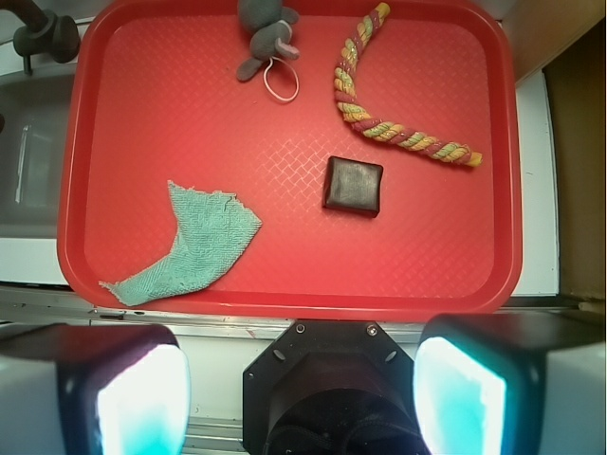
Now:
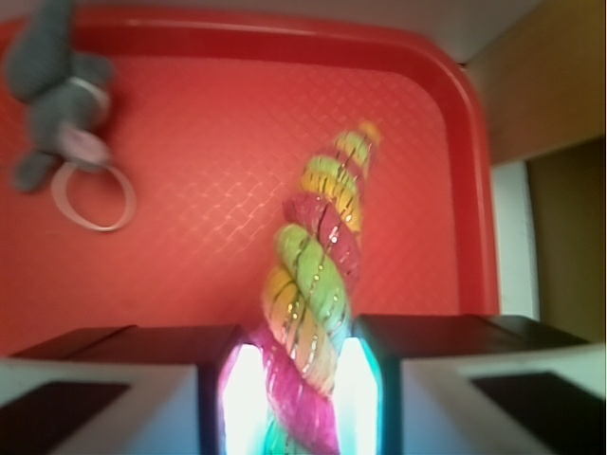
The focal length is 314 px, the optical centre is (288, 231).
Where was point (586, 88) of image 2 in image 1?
[558, 20]
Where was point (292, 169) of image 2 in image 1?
[386, 75]
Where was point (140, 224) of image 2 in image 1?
[301, 100]
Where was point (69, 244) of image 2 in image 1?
[264, 108]
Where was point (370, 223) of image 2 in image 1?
[432, 109]
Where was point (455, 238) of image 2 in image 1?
[490, 123]
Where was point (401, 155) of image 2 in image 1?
[455, 71]
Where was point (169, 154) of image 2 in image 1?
[318, 65]
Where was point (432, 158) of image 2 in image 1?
[475, 74]
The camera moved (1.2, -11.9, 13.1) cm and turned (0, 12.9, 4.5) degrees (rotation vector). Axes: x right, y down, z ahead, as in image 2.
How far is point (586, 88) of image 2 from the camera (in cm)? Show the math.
Same point in image 1: (558, 20)
Lens distortion: too large to triangulate
Depth: about 12.6 cm
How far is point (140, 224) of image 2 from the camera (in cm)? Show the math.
Same point in image 1: (301, 100)
Lens distortion: small
With the camera's turn undone = (301, 100) rotated by (0, -12.9, -4.5) degrees = (219, 100)
Shift in y = 100 - 224 = -124 px
Pixels from centre = 100 - 231 = -131 px
Depth = (focal length * move down - pixels from centre * move ahead) / shift = (314 * (-11.9) - (-131) * 13.1) / (-124) = (-3736.6 - (-1716.1)) / (-124) = -2020.5 / (-124) = 16.3 cm
